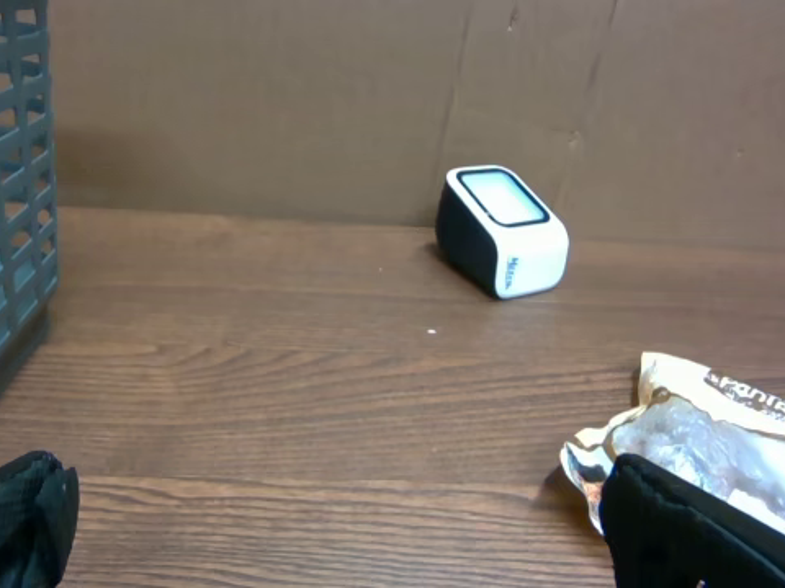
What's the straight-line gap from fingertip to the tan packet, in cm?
approximately 33.8 cm
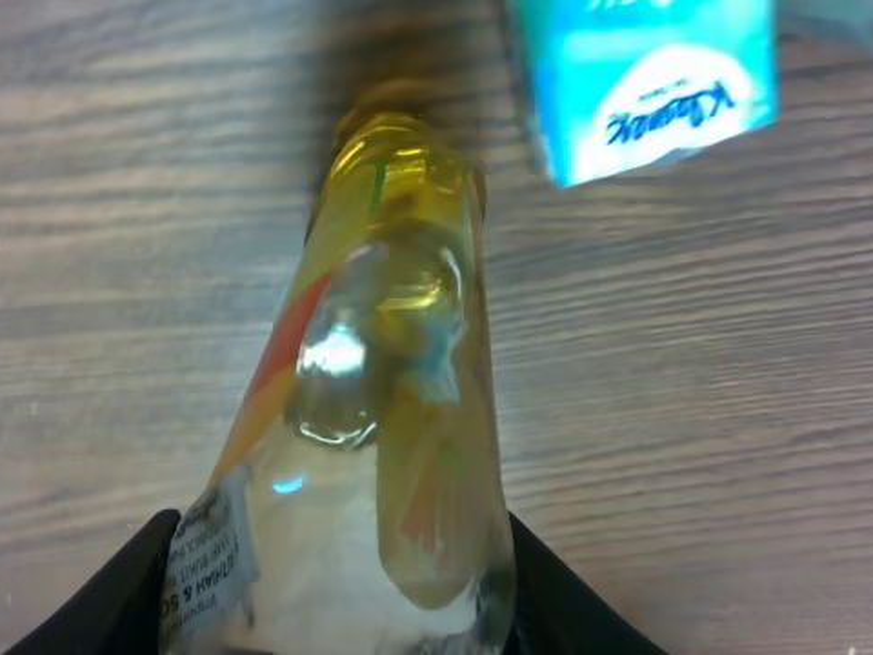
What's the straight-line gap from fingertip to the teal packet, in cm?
approximately 11.9 cm
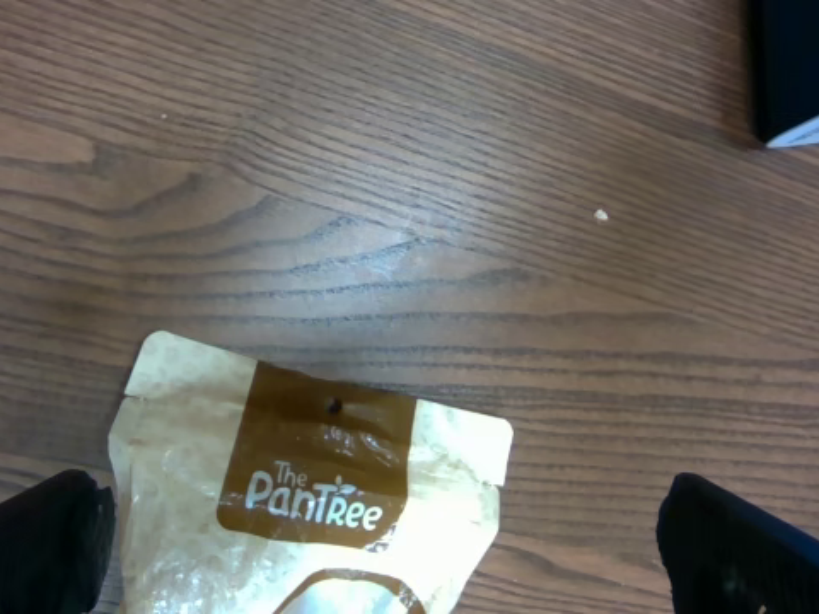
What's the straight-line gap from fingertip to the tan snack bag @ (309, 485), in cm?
approximately 11.7 cm
